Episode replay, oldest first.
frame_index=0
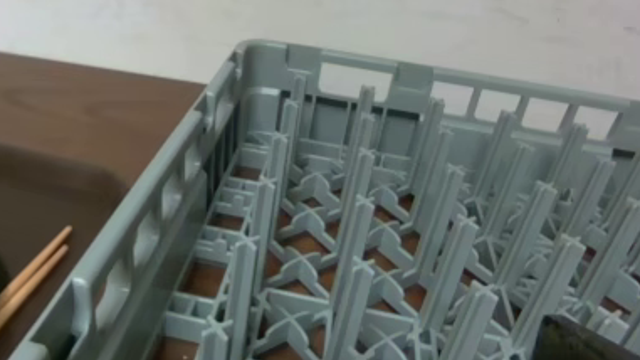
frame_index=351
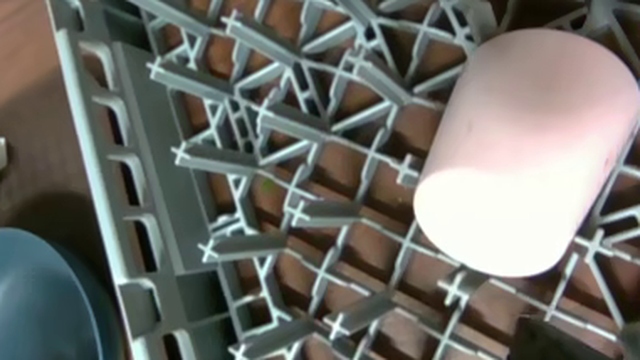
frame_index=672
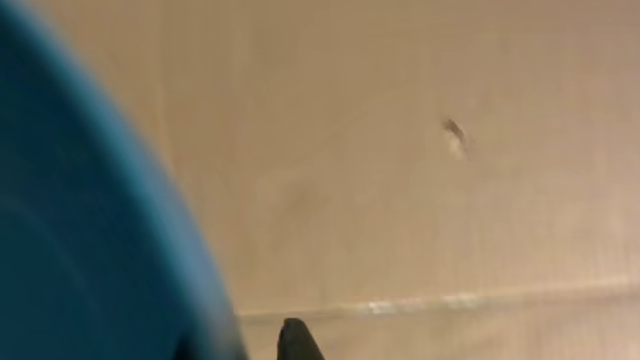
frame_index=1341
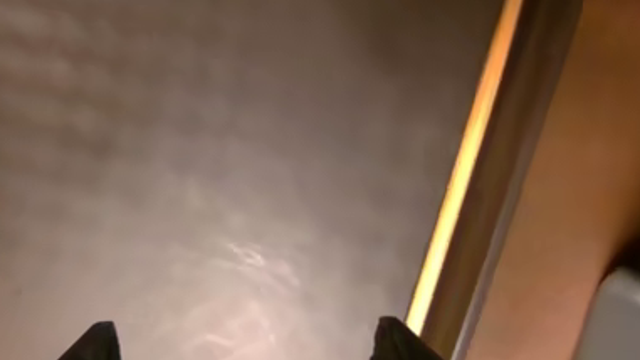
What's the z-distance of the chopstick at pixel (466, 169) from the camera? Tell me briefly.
21.3cm from the camera.
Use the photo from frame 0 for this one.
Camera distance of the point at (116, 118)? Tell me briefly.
51.7cm or so.
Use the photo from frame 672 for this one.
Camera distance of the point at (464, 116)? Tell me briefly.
36.1cm, roughly.
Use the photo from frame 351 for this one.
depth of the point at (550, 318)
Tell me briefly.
28.4cm from the camera.
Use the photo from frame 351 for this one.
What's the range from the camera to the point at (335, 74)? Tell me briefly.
It's roughly 34.2cm from the lens.
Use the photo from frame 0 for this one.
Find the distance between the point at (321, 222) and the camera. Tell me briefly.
39.1cm.
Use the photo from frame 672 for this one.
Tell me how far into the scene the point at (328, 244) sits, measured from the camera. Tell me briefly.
37.5cm or so.
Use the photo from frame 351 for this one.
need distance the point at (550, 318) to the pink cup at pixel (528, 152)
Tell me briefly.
Roughly 11.6cm.
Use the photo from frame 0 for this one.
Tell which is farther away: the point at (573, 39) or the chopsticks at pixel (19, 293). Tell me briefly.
The point at (573, 39) sits farther back.
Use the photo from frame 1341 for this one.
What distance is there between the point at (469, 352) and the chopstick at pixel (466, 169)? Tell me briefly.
approx 7.4cm
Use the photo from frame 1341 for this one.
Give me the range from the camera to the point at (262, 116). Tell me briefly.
21.7cm, roughly.
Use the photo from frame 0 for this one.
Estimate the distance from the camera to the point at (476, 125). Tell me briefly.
48.3cm, roughly.
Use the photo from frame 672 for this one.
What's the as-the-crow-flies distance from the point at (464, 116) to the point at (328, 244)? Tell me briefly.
I'd say 12.2cm.
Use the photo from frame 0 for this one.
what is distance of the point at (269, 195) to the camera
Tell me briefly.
34.8cm from the camera.
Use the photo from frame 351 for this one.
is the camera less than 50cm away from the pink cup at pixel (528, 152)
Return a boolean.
true
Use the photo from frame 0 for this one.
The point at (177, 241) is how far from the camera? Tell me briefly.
Estimated at 31.2cm.
